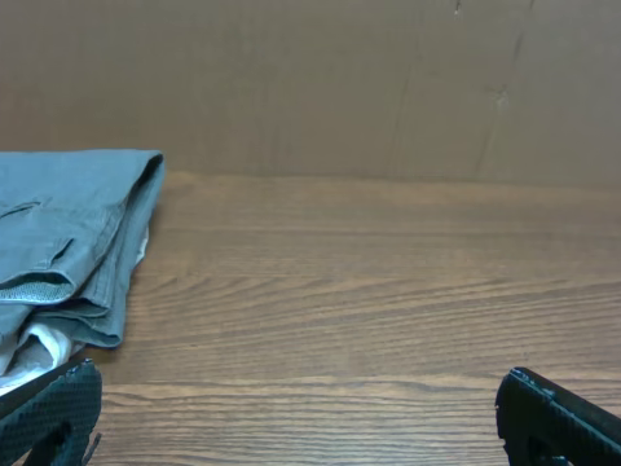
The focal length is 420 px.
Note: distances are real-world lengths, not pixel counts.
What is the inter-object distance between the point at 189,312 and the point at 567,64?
1.921 ft

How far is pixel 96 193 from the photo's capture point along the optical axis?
340mm

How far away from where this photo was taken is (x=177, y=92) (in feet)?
1.756

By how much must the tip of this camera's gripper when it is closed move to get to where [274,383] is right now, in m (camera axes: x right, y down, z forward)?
(-0.023, 0.073, 0.201)

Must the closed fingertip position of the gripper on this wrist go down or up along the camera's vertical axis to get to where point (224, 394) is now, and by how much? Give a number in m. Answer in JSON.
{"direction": "down", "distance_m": 0.076}

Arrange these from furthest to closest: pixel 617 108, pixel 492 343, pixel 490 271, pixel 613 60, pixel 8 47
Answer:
pixel 617 108, pixel 613 60, pixel 8 47, pixel 490 271, pixel 492 343

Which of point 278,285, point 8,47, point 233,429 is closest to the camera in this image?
point 233,429

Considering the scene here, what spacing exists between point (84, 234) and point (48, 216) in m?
0.040

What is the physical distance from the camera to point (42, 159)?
38.8 centimetres

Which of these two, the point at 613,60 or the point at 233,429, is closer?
the point at 233,429

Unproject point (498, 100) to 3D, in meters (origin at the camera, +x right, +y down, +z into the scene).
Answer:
(0.264, -0.186, 0.592)

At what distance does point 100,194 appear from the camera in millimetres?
339

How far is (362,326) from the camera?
0.356 m

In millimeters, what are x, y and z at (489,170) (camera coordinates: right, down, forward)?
(277, -97, 654)

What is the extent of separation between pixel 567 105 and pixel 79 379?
0.703 meters

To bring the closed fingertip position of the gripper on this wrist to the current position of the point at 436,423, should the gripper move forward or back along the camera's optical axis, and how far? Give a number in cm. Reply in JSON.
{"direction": "forward", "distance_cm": 18.5}

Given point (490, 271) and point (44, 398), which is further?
point (490, 271)

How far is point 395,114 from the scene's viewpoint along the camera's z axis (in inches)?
23.08

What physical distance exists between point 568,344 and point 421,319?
0.412ft

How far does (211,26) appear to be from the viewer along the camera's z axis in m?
0.497

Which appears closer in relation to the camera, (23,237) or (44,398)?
(44,398)

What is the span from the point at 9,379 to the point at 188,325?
12.4 cm

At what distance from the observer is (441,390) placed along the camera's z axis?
0.305 m

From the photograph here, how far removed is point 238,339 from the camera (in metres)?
0.329

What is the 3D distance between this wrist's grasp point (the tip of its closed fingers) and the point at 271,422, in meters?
0.197

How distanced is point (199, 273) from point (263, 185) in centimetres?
21.4

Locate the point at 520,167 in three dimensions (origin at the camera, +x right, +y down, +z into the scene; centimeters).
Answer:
(32.7, -10.2, 65.8)
